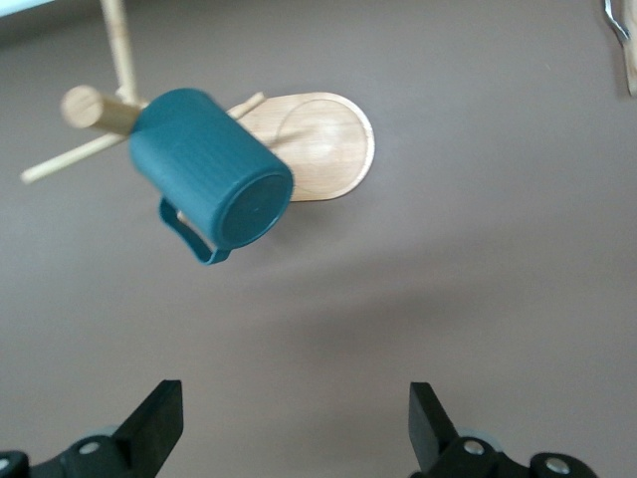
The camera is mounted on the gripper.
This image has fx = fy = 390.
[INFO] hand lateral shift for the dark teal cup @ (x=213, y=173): 2 in left.
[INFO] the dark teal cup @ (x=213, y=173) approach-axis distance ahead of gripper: 3 in.
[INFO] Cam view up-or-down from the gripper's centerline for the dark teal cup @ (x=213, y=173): Up.
